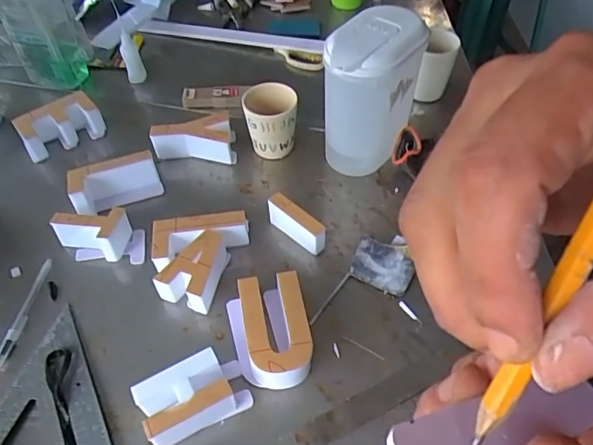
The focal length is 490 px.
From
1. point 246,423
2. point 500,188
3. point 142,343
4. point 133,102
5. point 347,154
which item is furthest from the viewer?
point 133,102

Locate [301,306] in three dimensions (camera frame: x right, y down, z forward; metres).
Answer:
(0.005, 0.086, 0.504)

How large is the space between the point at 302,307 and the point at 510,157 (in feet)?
1.340

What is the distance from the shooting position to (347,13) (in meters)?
1.063

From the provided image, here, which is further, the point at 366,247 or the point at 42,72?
the point at 42,72

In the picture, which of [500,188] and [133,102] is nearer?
[500,188]

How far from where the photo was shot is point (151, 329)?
0.553 m

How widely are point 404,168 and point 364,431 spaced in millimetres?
354

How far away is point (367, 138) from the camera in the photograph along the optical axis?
669 millimetres

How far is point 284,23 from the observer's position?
40.45 inches

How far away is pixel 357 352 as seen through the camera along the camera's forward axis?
528mm

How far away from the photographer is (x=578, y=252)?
0.399 feet

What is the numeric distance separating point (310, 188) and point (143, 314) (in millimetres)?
278

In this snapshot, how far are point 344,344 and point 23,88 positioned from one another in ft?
2.468

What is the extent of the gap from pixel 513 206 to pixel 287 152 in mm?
628

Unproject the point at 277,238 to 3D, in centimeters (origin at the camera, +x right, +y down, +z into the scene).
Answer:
(-2.4, 2.1, 63.7)

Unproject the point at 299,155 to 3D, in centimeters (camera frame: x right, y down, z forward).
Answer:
(0.5, -10.1, 74.5)

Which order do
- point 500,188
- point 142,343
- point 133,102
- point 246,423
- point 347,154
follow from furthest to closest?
1. point 133,102
2. point 347,154
3. point 142,343
4. point 246,423
5. point 500,188

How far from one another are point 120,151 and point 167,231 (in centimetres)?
29.4

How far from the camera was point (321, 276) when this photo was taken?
591 millimetres

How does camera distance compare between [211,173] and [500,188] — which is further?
[211,173]

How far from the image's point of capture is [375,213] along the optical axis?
65.0cm

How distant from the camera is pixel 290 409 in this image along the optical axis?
491 millimetres
